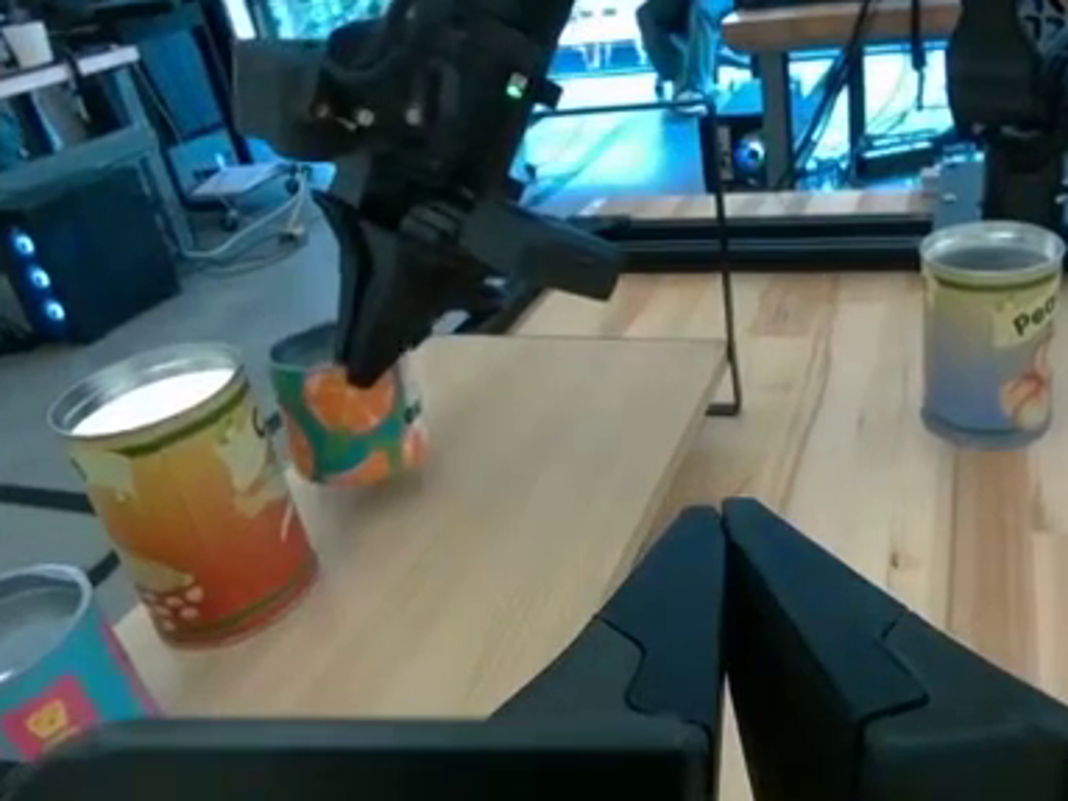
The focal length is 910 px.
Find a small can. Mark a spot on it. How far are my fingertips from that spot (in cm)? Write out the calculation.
Where the fingertips would meet: pixel (714, 540), depth ≈ 11.0 cm
Small can: pixel (160, 428), depth ≈ 31.9 cm
Forward = object depth - fingertip depth = 31.9 - 11.0 = 20.9 cm
Right of the fingertips ≈ -17.7 cm
Down from the fingertips ≈ -0.3 cm
Straight-line distance = sqrt(forward^2 + right^2 + down^2) = sqrt(20.9^2 + (-17.7)^2 + (-0.3)^2) = 27.4 cm
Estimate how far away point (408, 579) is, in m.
0.378
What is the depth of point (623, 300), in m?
0.702
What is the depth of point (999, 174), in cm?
63.8
